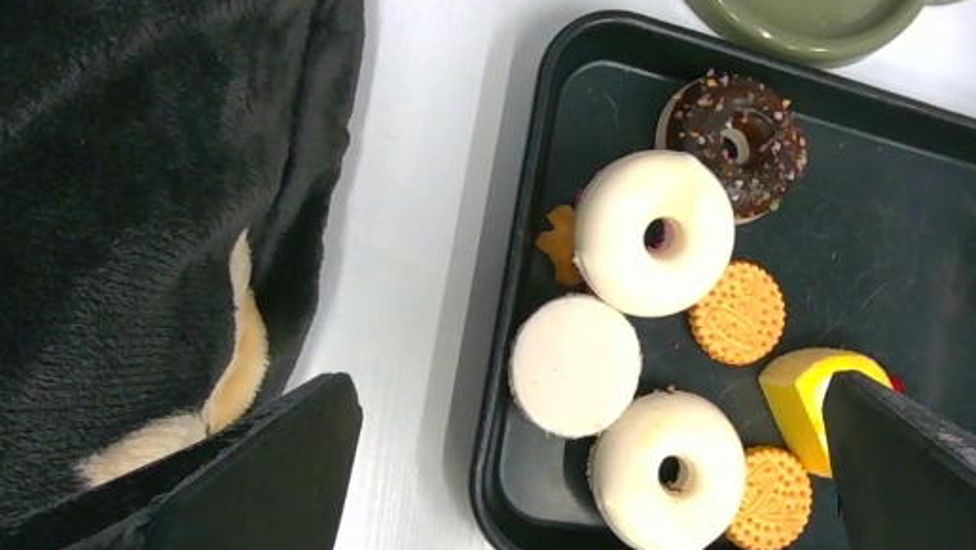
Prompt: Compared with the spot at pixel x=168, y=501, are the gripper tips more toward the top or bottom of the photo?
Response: The gripper tips are closer to the top edge than the spot at pixel x=168, y=501.

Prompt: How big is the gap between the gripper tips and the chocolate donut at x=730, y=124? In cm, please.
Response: Approximately 24.9 centimeters.

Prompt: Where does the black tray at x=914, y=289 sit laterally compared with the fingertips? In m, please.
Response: Something like 0.167 meters to the right.

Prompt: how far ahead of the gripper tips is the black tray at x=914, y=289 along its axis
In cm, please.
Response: Close to 18.7 centimeters.

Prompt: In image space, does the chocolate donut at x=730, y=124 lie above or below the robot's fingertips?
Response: In the frame, the chocolate donut at x=730, y=124 is above the robot's fingertips.

